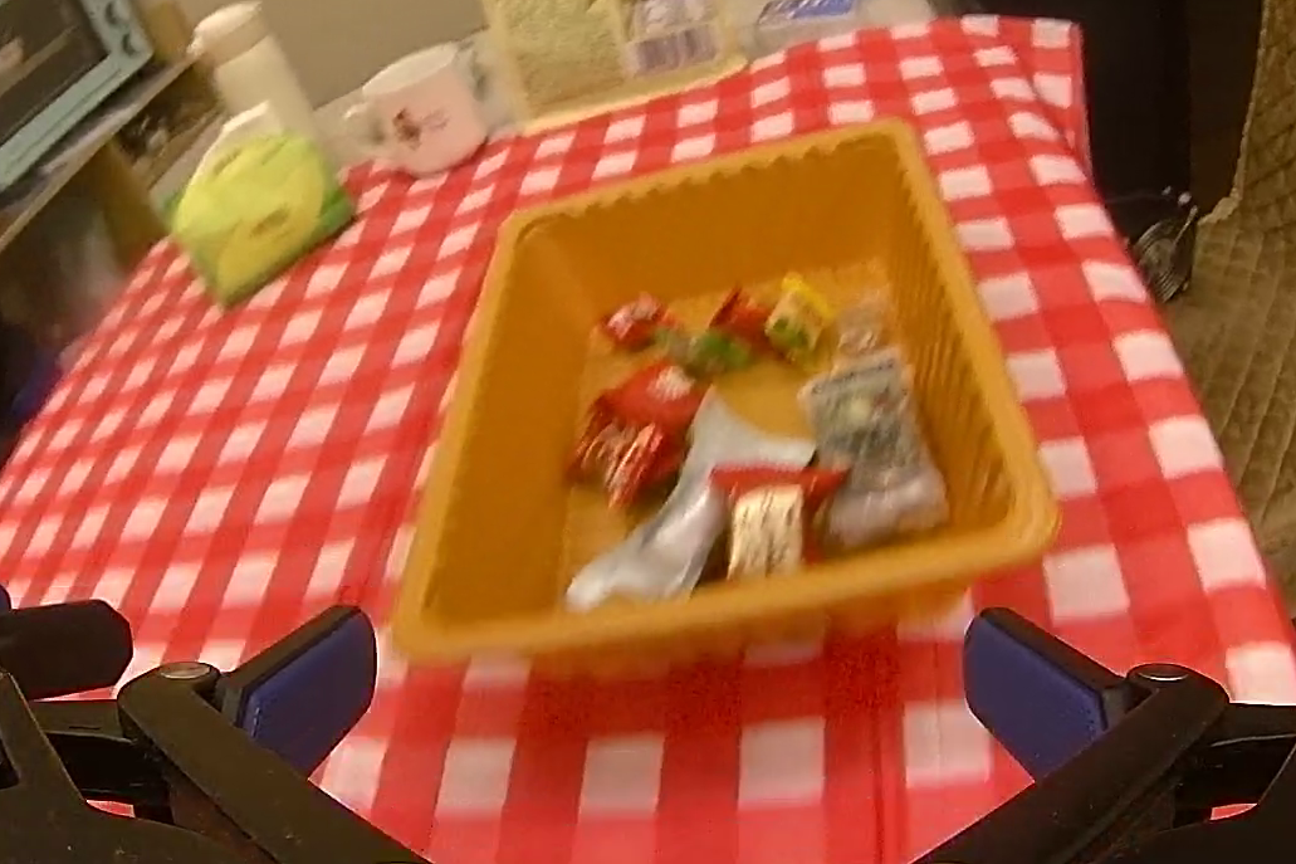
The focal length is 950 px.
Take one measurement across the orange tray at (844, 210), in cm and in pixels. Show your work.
Actual size ~ 21.7 cm
Opposite edges: (432, 472), (997, 347)
Size in the image = sqrt((997 - 432)**2 + (472 - 347)**2) = 579 px
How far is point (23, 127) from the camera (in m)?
1.149
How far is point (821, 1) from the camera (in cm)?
71.0
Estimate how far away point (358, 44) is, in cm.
144.8
